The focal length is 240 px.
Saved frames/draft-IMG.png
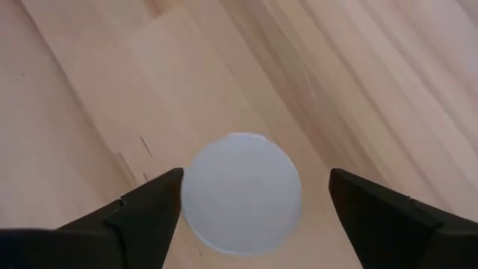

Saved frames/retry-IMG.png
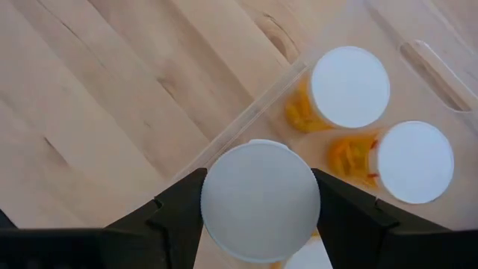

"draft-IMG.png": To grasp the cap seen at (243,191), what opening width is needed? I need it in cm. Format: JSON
{"result_cm": 4.5}

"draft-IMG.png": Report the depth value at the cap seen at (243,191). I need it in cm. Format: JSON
{"result_cm": 9.0}

